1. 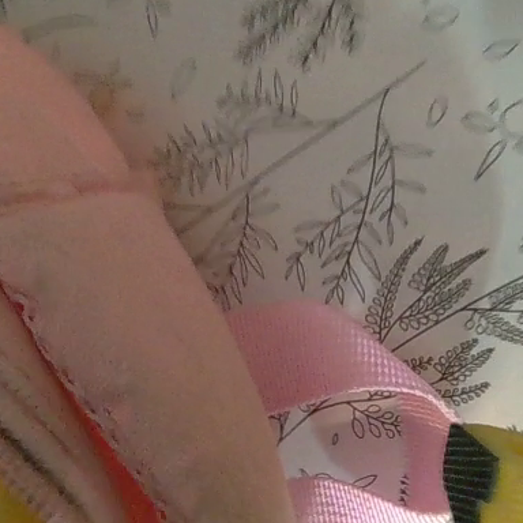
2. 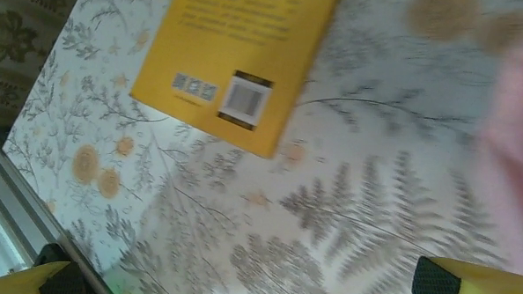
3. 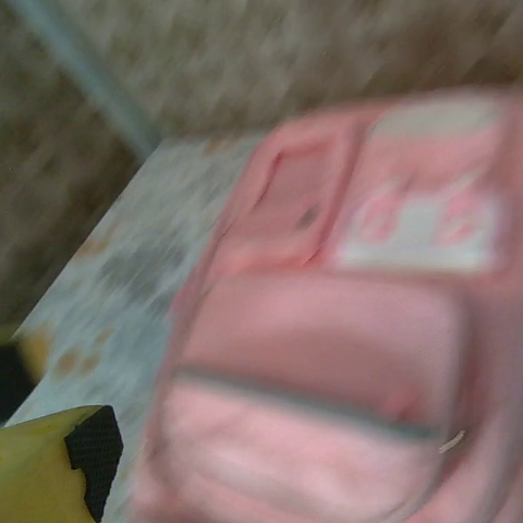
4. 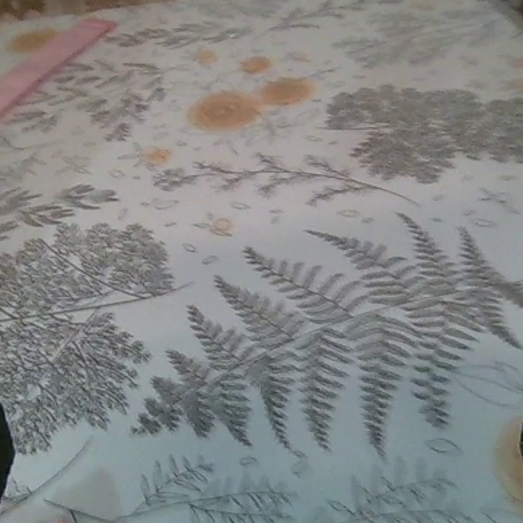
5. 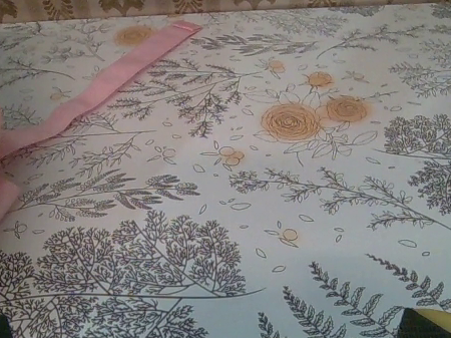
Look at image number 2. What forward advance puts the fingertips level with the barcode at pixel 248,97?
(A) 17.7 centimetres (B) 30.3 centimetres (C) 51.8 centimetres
A
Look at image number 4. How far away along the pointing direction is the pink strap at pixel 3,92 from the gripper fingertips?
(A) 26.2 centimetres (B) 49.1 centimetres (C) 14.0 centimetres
A
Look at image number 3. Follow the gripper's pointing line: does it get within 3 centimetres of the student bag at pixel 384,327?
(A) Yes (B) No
B
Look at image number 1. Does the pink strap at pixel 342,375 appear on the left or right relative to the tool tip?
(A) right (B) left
A
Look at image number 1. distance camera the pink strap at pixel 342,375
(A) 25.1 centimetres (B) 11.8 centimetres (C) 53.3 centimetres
B
